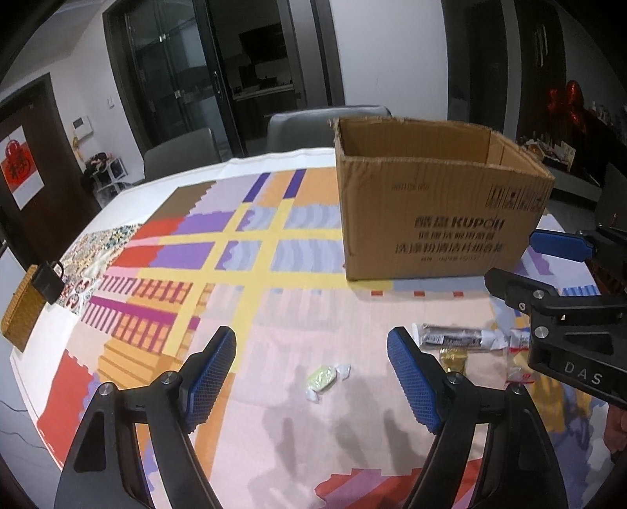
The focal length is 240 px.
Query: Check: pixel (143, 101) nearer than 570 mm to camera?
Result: No
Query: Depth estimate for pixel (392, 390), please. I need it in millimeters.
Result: Close to 186 mm.
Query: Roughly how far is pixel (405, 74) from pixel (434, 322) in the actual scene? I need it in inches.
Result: I'd say 51.2 in.
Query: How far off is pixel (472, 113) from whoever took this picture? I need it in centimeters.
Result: Approximately 219.7 cm.
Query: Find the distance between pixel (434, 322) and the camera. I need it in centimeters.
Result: Pixel (434, 322) sits about 22.4 cm away.
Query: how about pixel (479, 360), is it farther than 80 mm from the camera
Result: Yes
